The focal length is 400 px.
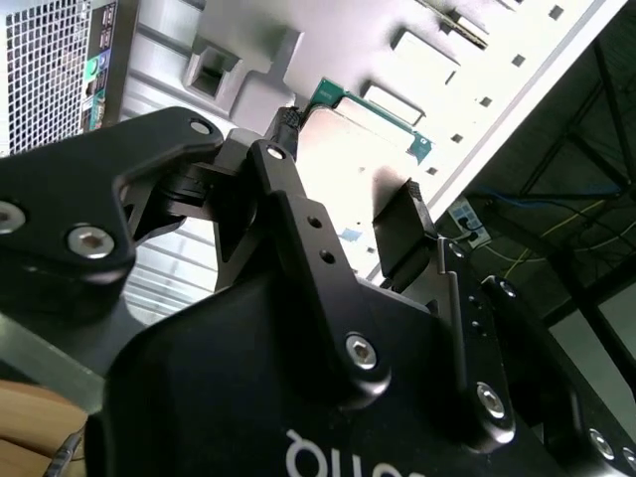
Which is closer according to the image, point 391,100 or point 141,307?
point 391,100

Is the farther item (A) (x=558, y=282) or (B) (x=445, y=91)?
(A) (x=558, y=282)

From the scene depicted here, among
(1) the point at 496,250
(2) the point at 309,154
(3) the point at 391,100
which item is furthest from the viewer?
(1) the point at 496,250

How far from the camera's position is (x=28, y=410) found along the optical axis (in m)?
0.999

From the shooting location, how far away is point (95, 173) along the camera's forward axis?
0.076 metres

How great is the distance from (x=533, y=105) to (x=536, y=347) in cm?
31.3

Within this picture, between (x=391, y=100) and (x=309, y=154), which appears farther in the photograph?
(x=391, y=100)

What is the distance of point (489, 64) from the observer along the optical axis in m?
0.328

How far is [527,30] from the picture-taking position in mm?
311

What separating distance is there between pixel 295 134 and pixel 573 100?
1296 mm

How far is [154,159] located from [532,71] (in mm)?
350

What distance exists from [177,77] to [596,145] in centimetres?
131.6

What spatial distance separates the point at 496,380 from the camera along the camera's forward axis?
0.266 ft

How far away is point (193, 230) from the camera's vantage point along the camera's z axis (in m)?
0.454

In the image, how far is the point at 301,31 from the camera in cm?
31.3

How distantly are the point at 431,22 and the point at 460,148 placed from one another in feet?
0.398

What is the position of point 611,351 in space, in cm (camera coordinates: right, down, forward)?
(83.5, 32.3, 109.9)

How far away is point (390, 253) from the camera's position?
0.488ft

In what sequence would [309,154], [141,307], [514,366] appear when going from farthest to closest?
[141,307], [309,154], [514,366]

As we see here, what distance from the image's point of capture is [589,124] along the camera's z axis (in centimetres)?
116.3

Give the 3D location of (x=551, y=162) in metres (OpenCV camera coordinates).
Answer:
(0.747, -0.237, 1.241)

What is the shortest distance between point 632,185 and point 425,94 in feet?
2.910

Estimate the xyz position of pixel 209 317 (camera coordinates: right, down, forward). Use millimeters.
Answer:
(-18, 14, 68)
